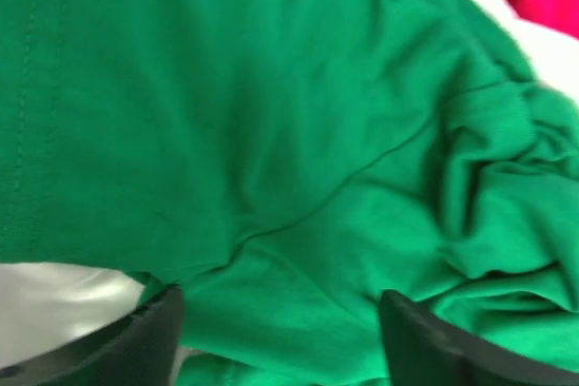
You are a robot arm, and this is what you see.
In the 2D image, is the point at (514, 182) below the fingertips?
no
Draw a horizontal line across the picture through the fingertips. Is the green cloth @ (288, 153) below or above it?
above
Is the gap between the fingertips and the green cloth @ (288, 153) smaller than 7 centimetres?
yes
